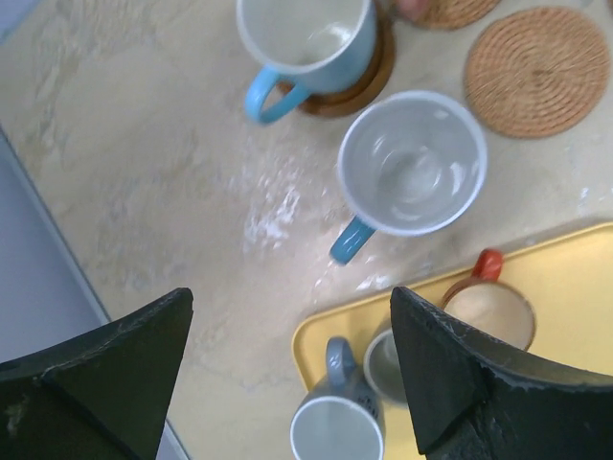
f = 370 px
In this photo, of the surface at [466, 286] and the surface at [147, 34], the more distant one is the surface at [147, 34].
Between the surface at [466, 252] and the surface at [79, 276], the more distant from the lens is the surface at [79, 276].
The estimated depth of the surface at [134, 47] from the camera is 0.379 m.
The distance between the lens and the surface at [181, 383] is 0.406 m.
